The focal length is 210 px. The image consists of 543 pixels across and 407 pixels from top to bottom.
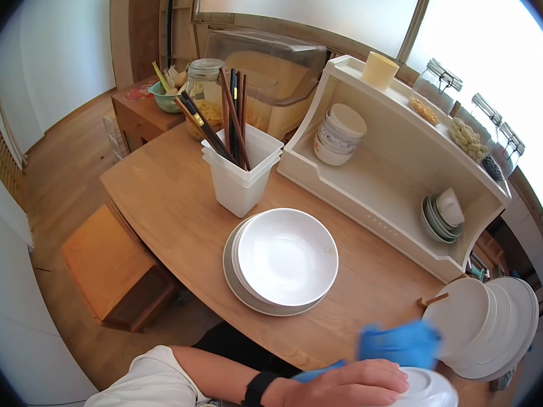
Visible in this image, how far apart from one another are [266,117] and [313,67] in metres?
0.206

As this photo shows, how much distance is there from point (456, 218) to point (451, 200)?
56 millimetres

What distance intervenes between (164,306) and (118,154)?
3.662 feet

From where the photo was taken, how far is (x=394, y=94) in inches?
15.00

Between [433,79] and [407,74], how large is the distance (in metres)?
0.183

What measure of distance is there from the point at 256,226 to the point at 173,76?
807 millimetres

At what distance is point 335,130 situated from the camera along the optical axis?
456 mm

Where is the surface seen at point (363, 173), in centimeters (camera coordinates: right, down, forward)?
(26.6, -8.7, 56.2)

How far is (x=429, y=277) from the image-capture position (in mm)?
386

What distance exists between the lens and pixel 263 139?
347 mm

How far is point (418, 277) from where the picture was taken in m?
0.389

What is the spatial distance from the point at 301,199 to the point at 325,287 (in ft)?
0.786

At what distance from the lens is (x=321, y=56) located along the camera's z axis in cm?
45.3

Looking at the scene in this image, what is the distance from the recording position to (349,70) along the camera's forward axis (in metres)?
0.408

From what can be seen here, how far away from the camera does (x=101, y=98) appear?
179.3 cm

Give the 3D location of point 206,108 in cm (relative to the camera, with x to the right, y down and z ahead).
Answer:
(-17.3, -25.1, 49.5)

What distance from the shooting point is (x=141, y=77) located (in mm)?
1147

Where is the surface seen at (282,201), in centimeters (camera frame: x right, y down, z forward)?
(2.3, -0.4, 46.3)
